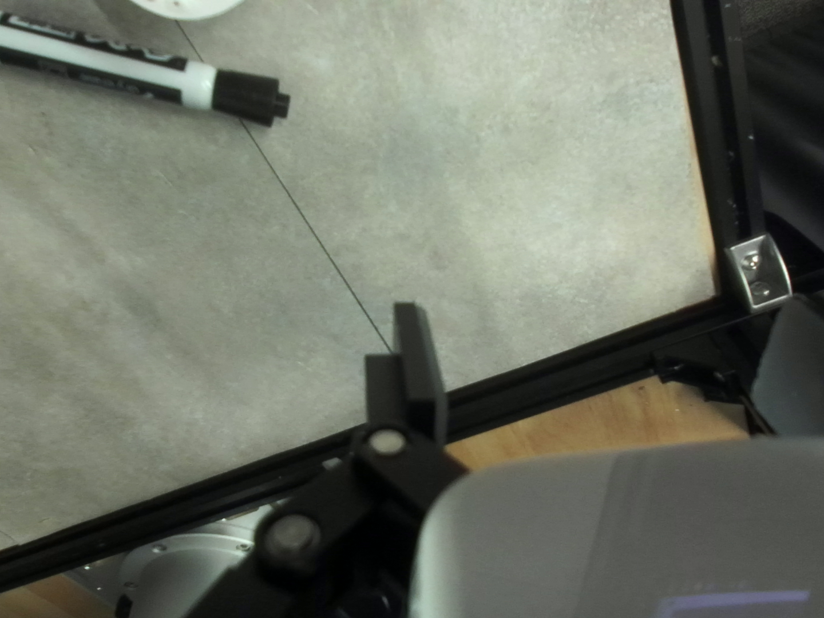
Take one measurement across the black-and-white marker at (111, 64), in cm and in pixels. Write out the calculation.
True span ~ 1.5 cm
Endpoints: (106, 88), (117, 44)
Apparent span = sqrt((117 - 106)**2 + (88 - 44)**2) = 45 px
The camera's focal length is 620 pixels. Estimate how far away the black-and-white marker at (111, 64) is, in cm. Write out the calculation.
Depth = focal length * true span / apparent span = 620 * 1.5 / 45 = 20.7 cm
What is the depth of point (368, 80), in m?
0.237
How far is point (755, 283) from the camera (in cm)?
28.6
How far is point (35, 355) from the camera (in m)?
0.318
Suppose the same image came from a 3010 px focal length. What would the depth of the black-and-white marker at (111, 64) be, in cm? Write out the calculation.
Depth = focal length * true span / apparent span = 3010 * 1.5 / 45 = 100.3 cm
